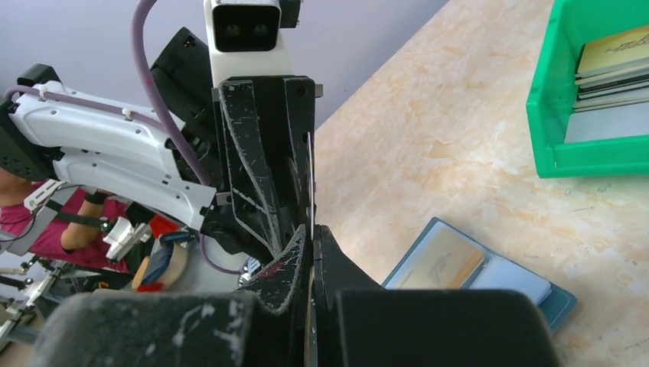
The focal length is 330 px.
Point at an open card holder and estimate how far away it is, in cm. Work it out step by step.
Position in the image: (510, 279)
Endpoints: (407, 252), (574, 296)
Span in the image = √((574 − 407)² + (296 − 252)²) = 173 px
Actual span ≈ 15.2 cm
Distance from the camera = focal length × actual span ÷ span in the image = 330 × 15.2 ÷ 173 = 29.0 cm
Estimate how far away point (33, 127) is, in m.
0.358
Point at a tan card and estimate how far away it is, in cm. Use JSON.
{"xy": [444, 264], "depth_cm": 32.4}
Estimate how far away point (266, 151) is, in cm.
22.4
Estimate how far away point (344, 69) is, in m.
0.728
